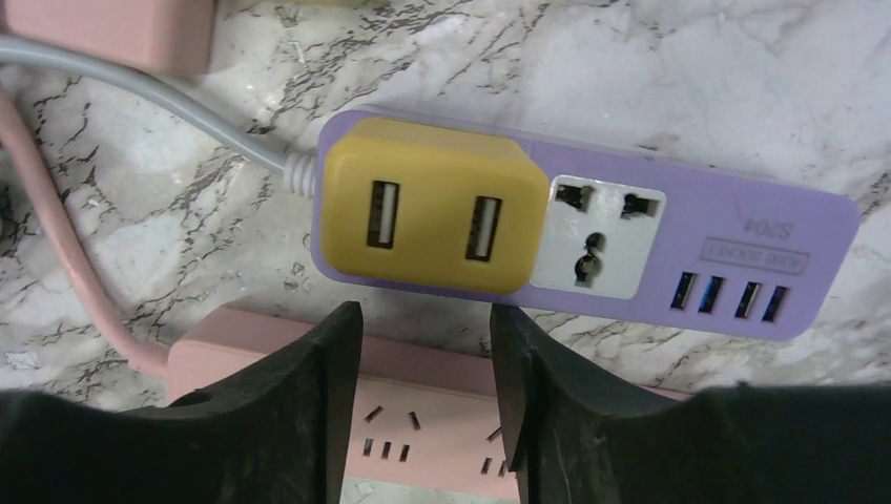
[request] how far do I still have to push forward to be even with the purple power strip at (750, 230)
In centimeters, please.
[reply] About 0.8cm
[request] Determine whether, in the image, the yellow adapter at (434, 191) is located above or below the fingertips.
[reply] Above
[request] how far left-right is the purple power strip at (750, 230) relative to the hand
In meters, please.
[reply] Right: 0.096m
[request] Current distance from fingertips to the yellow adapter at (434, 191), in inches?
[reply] About 2.6in
